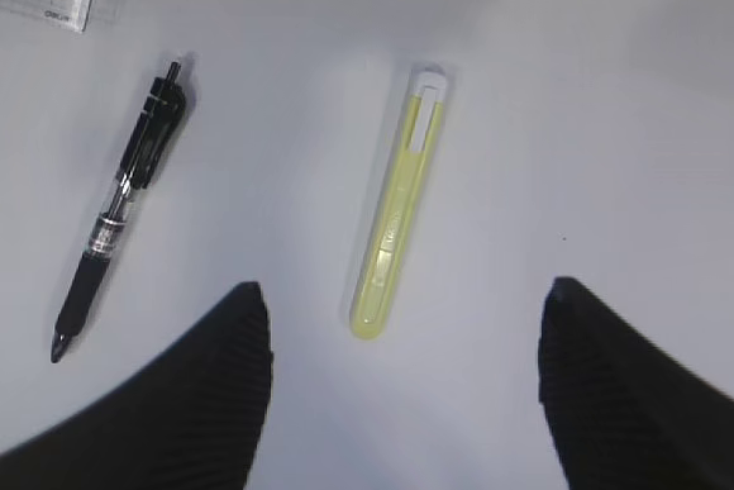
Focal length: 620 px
In the pointing direction, the distance still to close between the jaws and the yellow knife at (399, 217) is 0.149 m.
